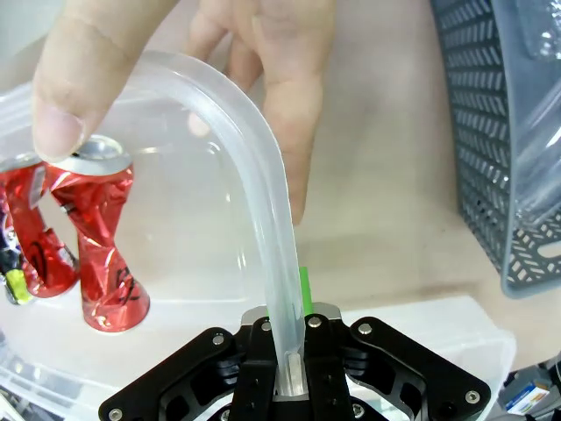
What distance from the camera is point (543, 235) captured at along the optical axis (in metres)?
0.24

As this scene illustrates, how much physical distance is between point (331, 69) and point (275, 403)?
10.29 inches

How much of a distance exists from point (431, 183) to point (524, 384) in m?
1.57

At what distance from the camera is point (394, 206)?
30.4 centimetres

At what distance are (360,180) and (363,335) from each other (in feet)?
0.71

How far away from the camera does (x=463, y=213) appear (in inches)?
11.31

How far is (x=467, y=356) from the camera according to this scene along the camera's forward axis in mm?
256

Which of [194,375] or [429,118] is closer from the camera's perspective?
[194,375]

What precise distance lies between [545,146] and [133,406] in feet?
1.29

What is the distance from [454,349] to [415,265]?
0.11 m

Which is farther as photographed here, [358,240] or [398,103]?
[358,240]

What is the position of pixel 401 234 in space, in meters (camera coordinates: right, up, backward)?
(0.126, -0.018, -0.315)

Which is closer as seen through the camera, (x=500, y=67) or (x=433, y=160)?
(x=500, y=67)

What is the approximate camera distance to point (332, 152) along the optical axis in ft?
0.95

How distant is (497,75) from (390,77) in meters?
0.12

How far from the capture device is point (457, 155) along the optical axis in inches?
10.66

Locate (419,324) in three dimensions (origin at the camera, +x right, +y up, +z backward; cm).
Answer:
(14.7, -11.3, -30.4)

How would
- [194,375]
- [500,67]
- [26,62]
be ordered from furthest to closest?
[26,62], [500,67], [194,375]

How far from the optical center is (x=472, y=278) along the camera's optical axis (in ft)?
1.07

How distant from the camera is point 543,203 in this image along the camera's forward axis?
0.27 m

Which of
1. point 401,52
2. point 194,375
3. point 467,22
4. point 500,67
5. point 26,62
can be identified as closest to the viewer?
point 194,375

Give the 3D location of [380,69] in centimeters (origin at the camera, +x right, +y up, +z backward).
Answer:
(8.9, 13.1, -25.4)

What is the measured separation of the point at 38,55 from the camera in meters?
0.27
